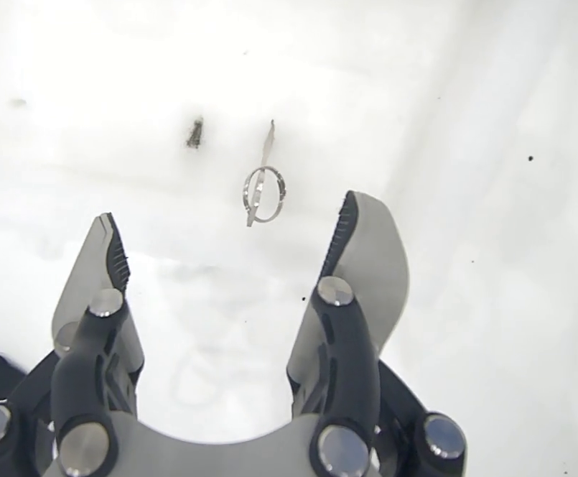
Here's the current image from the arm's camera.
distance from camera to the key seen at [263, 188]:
19 cm.
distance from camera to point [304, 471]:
6 cm.
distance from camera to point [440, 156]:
18 cm.
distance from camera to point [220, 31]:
15 cm.
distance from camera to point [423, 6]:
15 cm.
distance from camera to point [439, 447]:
7 cm.
